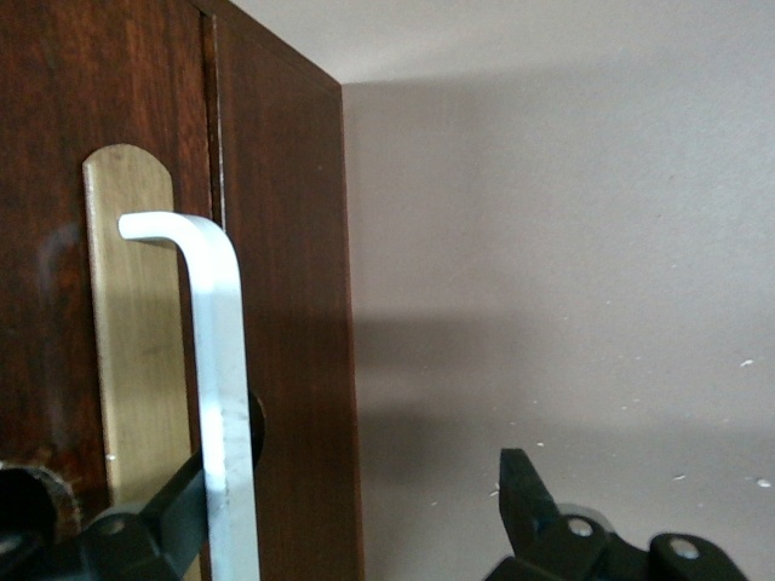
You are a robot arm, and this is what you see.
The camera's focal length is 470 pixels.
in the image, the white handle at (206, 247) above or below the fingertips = above
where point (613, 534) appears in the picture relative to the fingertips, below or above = below
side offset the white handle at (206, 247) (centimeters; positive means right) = -3.9
